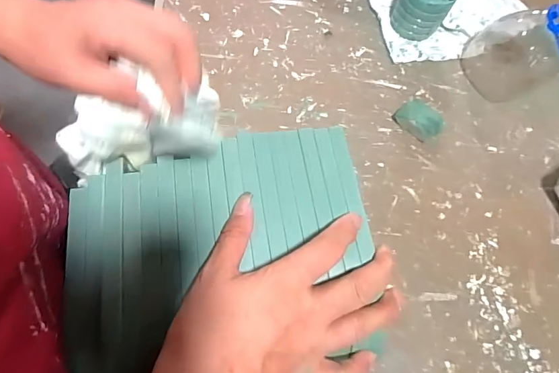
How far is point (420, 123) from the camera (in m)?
0.465
